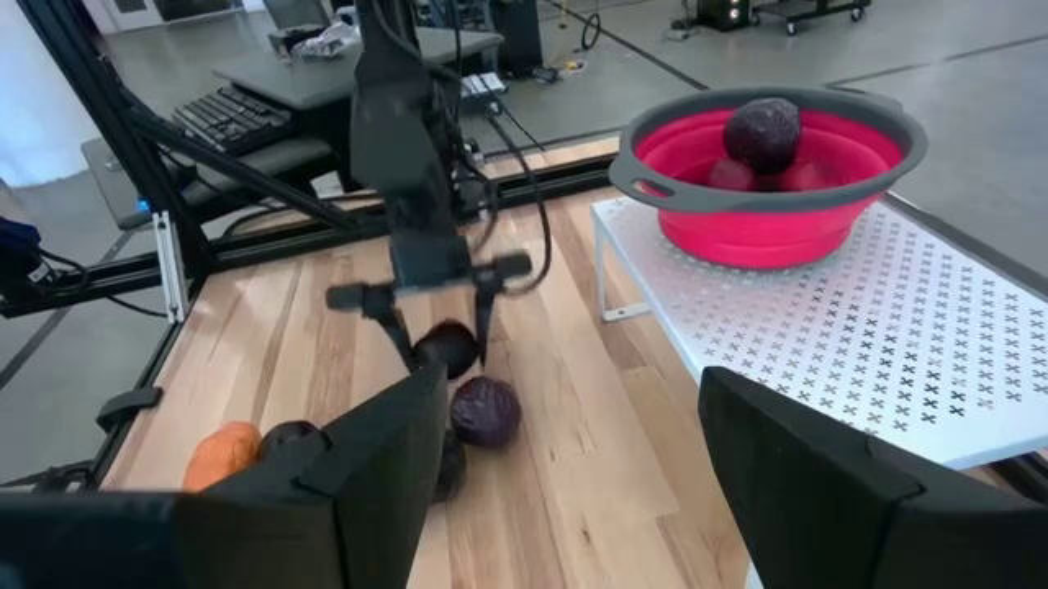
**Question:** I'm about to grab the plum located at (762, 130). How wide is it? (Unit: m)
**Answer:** 0.055 meters

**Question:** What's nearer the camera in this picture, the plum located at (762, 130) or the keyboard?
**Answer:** the plum

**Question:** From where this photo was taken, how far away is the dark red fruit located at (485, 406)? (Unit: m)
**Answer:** 0.442 meters

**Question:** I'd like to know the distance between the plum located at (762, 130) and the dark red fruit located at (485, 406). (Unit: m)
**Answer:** 0.311 meters

